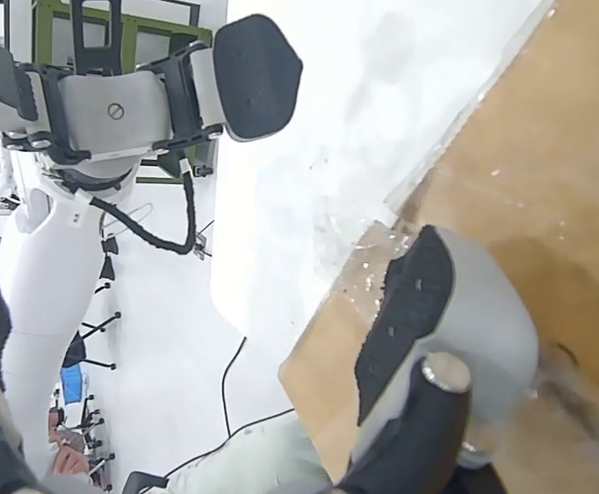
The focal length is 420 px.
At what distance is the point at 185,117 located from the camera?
208 mm

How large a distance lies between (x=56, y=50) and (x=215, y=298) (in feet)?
4.686

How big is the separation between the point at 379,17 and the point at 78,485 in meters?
0.377

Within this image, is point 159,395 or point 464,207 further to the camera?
point 159,395

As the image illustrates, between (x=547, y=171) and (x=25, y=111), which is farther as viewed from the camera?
(x=25, y=111)

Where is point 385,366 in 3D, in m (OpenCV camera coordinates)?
(0.016, 0.023, 0.087)

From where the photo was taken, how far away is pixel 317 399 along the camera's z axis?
197 millimetres

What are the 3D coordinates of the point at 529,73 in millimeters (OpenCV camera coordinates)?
(57, -44, 116)

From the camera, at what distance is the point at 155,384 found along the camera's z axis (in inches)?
103.21

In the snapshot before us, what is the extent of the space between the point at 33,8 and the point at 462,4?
1.673 meters

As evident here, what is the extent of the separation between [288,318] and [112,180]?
0.294 metres

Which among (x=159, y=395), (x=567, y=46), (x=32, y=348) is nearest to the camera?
(x=567, y=46)

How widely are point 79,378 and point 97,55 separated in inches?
170.17

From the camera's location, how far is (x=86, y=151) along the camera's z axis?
18.7cm

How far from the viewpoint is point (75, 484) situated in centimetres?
5.6

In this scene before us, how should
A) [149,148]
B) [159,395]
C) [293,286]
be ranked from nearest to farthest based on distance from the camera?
[149,148], [293,286], [159,395]

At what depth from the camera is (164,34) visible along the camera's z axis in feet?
5.306

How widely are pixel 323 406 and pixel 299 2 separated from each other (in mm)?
388

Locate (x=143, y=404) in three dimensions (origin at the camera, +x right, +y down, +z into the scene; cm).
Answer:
(-109.5, 112.1, 278.8)

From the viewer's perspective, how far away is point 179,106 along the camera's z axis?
0.208m

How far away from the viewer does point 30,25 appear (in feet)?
4.583

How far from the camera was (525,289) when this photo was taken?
12.2cm

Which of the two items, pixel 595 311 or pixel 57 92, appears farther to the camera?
pixel 57 92
